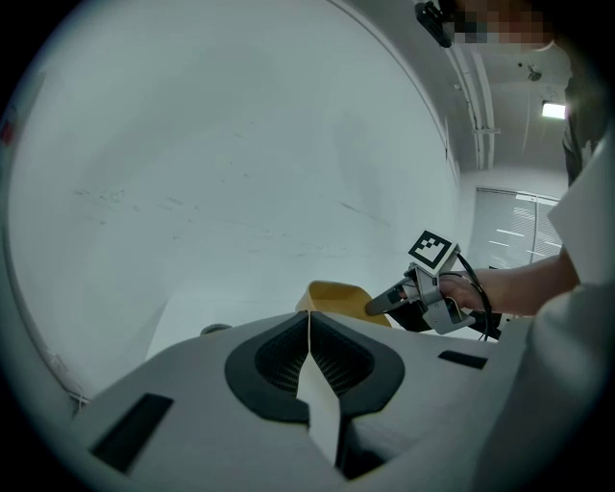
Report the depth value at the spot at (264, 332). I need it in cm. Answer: 7.4 cm.
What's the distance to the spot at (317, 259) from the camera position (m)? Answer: 0.420 m.
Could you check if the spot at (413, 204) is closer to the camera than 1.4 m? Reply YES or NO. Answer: YES.
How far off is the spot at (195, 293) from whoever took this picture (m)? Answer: 0.261 m.
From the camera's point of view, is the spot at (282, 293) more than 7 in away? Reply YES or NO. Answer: YES.
